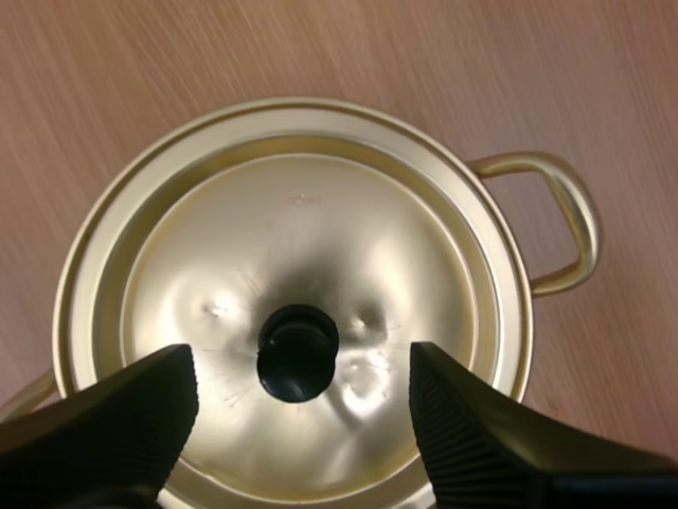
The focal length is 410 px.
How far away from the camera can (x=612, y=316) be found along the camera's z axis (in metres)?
0.237

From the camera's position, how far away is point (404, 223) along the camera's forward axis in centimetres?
15.2

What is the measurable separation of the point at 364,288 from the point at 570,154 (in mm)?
157

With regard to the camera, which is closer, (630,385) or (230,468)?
(230,468)

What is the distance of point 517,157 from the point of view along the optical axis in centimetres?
22.4

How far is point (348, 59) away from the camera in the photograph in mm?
214

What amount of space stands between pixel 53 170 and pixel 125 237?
0.319 ft

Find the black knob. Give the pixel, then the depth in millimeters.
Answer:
(298, 353), 121 millimeters

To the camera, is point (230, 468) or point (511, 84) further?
point (511, 84)

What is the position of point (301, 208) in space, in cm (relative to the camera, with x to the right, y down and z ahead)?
(-1.6, -1.6, 15.0)

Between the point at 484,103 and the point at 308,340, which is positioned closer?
the point at 308,340

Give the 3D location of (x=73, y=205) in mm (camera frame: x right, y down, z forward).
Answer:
(-139, -25, 207)

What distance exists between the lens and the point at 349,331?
150 millimetres

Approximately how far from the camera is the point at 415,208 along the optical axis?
0.500 ft

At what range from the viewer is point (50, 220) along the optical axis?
20.7 centimetres

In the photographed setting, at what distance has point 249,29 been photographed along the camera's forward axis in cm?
20.9

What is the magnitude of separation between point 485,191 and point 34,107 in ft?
0.714

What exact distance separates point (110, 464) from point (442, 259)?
4.63 inches
